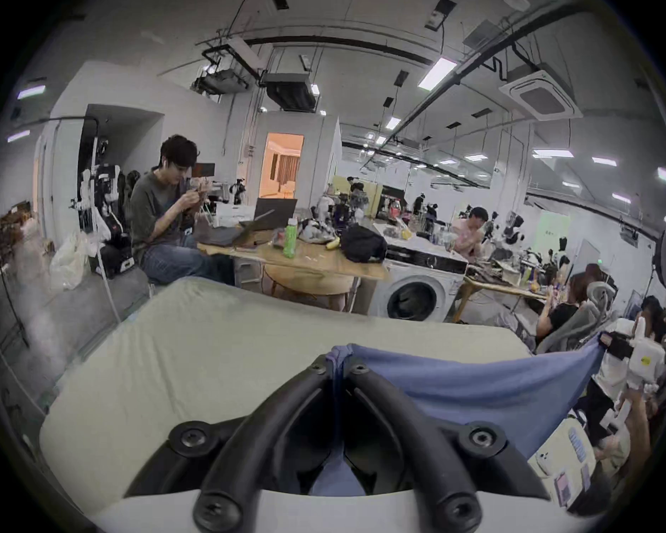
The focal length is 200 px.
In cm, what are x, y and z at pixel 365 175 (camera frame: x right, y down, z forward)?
(125.7, -358.5, 736.5)

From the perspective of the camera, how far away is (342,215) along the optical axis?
2.29m

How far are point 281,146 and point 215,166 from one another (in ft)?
6.69

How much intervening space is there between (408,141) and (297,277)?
7.87 m

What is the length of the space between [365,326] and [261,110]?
6429 millimetres

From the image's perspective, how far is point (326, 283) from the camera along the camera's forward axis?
142.1cm

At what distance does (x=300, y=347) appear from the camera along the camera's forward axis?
2.181 ft

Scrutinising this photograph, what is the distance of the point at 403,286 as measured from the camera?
1.20m

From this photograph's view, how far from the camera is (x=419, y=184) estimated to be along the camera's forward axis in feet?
22.70

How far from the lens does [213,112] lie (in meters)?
3.66

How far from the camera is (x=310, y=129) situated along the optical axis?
15.969 feet

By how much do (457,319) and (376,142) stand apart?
302.85 inches

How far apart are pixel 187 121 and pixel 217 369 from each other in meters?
5.28

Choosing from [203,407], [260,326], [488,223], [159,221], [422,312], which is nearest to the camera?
[203,407]

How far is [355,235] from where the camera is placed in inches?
42.08

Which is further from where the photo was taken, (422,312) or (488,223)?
(488,223)

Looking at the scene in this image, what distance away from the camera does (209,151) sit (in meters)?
4.11

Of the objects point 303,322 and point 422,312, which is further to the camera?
point 422,312

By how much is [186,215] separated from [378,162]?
756.5cm

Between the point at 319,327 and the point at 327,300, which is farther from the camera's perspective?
the point at 327,300

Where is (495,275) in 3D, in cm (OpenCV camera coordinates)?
(124.2, 7.1, 121.9)

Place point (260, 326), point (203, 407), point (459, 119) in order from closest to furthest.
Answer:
point (203, 407)
point (260, 326)
point (459, 119)

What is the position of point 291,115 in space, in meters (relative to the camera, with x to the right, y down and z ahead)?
(-1.199, -4.316, 4.667)
